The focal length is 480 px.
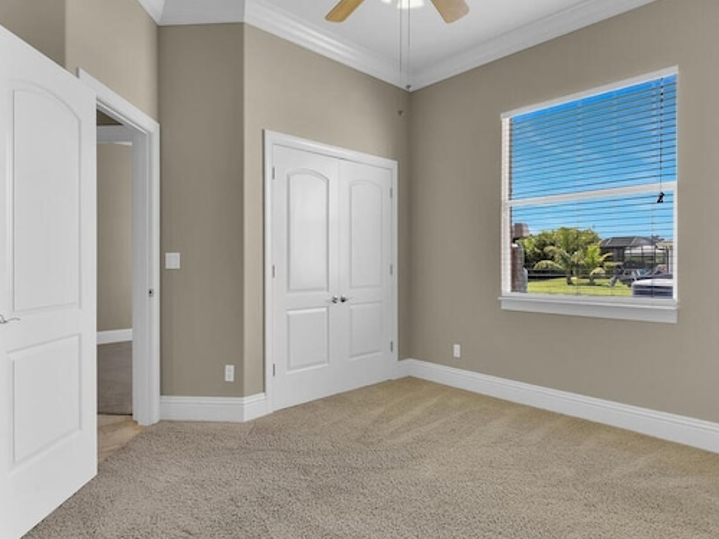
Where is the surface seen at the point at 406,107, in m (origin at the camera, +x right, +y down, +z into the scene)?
(0.45, -1.62, 4.77)

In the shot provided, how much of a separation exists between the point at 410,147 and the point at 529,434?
284 cm

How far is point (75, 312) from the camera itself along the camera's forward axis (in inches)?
88.7

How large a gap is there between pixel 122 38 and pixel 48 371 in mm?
2037

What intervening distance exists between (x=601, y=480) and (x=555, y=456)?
0.33 m

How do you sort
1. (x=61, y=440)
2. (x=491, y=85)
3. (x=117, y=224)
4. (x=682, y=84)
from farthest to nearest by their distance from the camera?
(x=117, y=224) > (x=491, y=85) > (x=682, y=84) > (x=61, y=440)

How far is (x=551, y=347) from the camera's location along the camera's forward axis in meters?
3.84

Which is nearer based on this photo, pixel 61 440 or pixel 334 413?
pixel 61 440

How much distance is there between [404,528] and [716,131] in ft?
9.49

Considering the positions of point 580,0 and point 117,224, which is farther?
point 117,224

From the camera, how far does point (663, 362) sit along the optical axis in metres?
3.27

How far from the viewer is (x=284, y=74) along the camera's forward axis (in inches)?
144

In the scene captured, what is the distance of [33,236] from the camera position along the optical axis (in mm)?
1954

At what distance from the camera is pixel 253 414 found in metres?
3.43

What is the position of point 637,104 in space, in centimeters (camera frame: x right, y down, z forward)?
(188, -113, 339)

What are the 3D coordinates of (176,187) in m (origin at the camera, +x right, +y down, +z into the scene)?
(-1.32, -0.59, 3.30)

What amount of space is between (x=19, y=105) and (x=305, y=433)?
2.47 m

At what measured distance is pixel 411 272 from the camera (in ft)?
15.8

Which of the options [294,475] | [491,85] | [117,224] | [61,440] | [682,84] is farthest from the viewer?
[117,224]

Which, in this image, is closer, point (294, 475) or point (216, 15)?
point (294, 475)

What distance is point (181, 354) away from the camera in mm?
3339

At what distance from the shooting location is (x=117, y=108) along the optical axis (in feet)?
8.87

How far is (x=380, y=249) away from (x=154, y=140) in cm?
220
